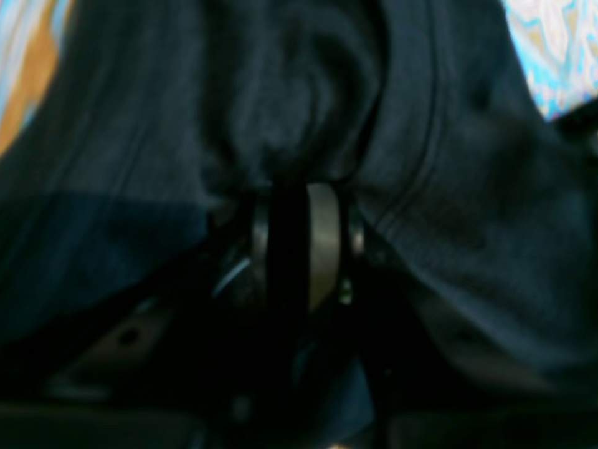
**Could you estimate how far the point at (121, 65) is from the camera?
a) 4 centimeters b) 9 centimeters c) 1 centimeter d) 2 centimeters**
b)

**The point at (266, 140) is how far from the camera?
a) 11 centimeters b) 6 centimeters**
a)

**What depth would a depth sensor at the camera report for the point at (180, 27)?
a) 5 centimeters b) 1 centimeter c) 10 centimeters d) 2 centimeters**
c)

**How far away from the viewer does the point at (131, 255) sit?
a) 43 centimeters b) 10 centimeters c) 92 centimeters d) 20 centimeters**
b)

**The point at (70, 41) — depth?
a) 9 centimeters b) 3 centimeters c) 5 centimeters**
a)

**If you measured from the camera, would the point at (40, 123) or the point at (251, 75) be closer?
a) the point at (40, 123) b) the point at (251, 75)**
a)

